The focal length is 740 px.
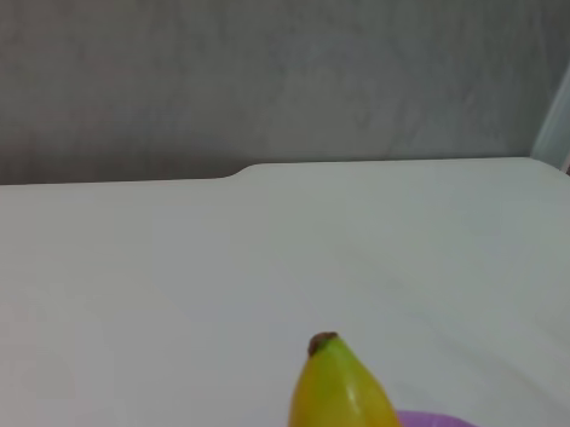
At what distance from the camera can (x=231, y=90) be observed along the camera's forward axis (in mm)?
612

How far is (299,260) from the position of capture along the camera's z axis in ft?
1.71

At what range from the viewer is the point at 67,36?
51.7 cm

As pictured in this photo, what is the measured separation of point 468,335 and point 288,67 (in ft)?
0.91

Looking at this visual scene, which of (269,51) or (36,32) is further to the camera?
(269,51)

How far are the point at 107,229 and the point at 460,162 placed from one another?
41.5 cm

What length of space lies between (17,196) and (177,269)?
127 millimetres

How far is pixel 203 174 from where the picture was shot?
0.65 metres

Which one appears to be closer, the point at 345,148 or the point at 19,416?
the point at 19,416

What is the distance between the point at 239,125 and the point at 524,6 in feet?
1.03

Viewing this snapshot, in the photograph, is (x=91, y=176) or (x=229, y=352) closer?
(x=229, y=352)

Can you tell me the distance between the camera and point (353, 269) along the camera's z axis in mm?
527

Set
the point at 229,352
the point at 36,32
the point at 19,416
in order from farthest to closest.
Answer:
1. the point at 36,32
2. the point at 229,352
3. the point at 19,416

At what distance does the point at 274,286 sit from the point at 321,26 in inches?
9.90

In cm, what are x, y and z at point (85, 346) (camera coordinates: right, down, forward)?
(-10.6, 7.1, 38.9)

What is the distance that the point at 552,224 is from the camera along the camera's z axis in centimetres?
68.1

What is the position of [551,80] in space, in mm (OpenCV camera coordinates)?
(284, -142, 808)

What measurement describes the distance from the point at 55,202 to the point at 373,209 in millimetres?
262

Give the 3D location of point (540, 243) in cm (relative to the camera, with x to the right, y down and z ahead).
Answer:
(21.6, 2.6, 63.6)

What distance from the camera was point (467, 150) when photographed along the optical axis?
0.80 meters

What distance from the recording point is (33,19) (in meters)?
0.50

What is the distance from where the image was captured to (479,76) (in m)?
0.75

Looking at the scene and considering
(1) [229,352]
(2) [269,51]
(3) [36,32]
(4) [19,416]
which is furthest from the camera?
(2) [269,51]
